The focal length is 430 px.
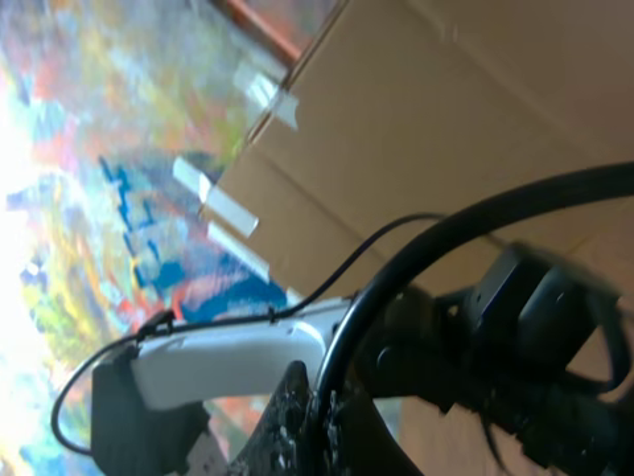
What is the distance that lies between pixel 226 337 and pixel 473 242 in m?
0.638

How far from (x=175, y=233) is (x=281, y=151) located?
1.121ft

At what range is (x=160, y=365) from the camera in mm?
319

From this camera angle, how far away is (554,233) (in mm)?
787

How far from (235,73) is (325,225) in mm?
353

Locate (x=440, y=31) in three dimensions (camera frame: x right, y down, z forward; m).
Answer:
(0.208, -0.348, 0.720)

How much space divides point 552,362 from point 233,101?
2.488ft

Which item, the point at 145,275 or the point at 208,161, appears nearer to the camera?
the point at 208,161

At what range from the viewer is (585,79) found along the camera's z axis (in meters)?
0.689

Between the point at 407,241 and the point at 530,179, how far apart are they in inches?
9.69

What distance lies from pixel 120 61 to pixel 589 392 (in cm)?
98.1

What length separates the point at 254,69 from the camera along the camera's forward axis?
831 millimetres

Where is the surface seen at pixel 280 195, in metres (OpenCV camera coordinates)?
(-0.076, -0.090, 0.900)

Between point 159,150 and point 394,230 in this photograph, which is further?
point 159,150

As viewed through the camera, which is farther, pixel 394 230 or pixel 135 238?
pixel 135 238

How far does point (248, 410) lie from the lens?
113.3cm

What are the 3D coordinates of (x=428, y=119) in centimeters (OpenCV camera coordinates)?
(20.1, -21.3, 77.4)

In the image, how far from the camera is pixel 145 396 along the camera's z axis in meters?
0.328

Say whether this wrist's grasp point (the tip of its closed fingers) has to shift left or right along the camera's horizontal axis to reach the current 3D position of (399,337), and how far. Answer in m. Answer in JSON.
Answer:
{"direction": "right", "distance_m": 0.057}

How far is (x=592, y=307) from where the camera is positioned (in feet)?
0.848

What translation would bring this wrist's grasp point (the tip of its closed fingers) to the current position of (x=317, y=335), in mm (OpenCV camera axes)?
(3, 32, 200)

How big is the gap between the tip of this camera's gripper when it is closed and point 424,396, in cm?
22.1

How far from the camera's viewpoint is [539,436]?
278 mm

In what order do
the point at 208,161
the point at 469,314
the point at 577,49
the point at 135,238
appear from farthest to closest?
1. the point at 135,238
2. the point at 208,161
3. the point at 577,49
4. the point at 469,314

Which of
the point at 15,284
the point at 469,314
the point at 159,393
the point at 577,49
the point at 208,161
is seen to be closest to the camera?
the point at 469,314

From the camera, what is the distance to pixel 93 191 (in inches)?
40.43

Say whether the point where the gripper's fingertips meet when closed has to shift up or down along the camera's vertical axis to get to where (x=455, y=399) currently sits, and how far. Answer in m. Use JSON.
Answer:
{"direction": "down", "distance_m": 0.075}
